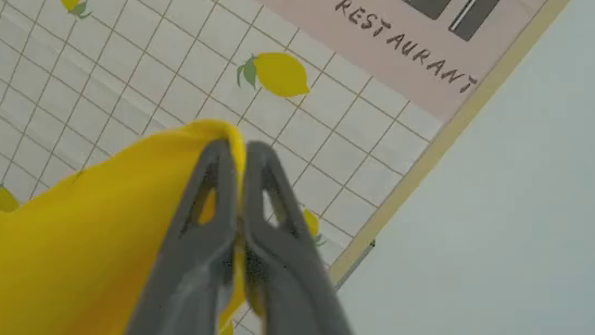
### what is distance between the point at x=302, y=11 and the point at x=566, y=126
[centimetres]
40.5cm.

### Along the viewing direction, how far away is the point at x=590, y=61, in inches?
28.6in.

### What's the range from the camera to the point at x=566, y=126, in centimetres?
75.9cm.

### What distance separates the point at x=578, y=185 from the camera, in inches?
30.8in.

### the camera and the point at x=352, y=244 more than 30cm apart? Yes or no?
Yes.

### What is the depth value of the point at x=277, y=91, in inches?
24.3in.

